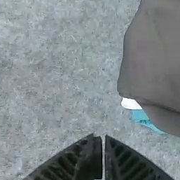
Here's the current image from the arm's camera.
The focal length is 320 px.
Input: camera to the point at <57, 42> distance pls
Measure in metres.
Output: 0.221m
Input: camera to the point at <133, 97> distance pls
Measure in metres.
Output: 0.158m
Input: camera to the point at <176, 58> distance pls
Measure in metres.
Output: 0.153m
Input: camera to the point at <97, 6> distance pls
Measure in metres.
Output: 0.217m
